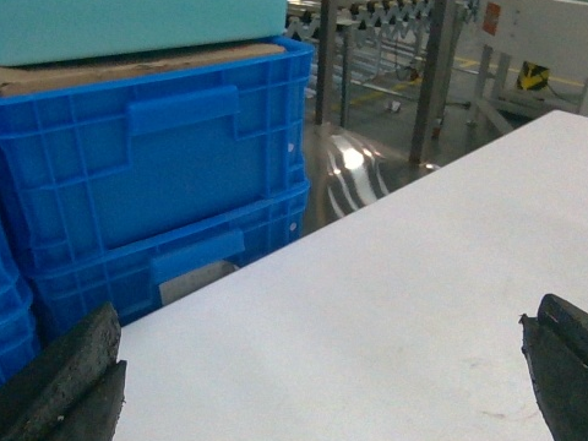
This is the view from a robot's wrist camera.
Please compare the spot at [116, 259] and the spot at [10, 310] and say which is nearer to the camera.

The spot at [10, 310]

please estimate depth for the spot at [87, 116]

39.2 centimeters

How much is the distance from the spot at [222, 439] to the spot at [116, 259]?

20.0 centimeters

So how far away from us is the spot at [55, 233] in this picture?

42.1 centimeters

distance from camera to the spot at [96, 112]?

39.4 centimeters

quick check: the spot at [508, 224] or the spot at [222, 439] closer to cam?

The spot at [222, 439]

